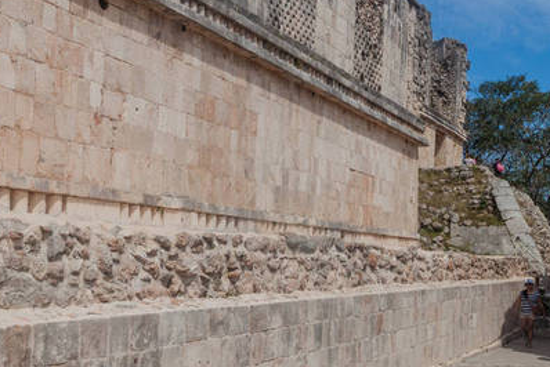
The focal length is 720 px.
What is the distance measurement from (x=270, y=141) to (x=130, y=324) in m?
5.64

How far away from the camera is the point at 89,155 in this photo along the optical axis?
6.78m

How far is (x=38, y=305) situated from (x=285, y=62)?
21.4 ft

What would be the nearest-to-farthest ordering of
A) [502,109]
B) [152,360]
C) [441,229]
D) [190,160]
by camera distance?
[152,360]
[190,160]
[441,229]
[502,109]

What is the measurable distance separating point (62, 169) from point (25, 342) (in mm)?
2726

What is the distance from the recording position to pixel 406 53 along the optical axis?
57.8 ft

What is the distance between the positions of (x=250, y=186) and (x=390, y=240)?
18.9 feet

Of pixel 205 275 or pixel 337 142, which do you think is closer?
pixel 205 275

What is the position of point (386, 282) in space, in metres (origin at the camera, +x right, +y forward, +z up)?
(1.63, 10.58, -1.46)

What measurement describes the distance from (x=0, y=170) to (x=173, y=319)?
1961 millimetres

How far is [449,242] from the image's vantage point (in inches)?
830

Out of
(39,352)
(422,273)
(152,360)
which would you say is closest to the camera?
(39,352)

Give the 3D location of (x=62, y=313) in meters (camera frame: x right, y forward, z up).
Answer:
(-1.38, 4.56, -0.85)

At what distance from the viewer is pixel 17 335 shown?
3949mm

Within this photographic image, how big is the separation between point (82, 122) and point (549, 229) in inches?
880

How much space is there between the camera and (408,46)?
17856 millimetres

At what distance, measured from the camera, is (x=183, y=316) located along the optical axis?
540 centimetres

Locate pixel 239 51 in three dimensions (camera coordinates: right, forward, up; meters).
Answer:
(-0.46, 9.40, 1.71)

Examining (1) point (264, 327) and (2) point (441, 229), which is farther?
(2) point (441, 229)

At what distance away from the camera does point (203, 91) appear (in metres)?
8.69

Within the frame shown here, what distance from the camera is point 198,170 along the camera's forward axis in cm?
849

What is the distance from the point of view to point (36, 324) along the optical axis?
4.08 metres
